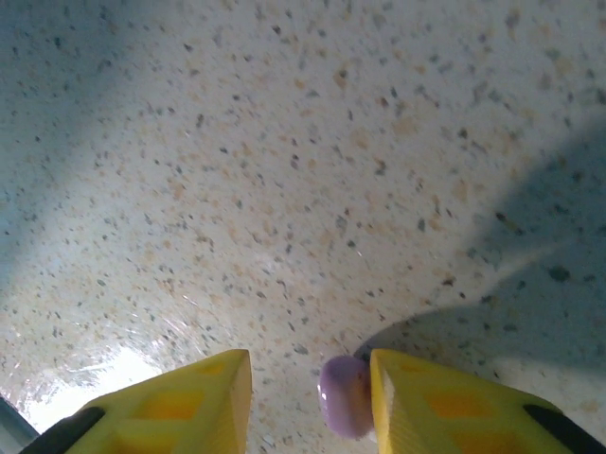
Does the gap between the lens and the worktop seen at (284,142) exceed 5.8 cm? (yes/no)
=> Yes
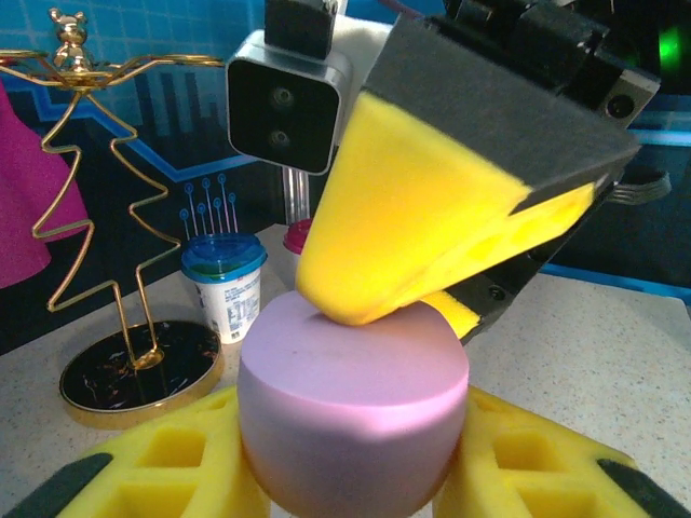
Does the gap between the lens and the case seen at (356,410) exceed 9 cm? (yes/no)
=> No
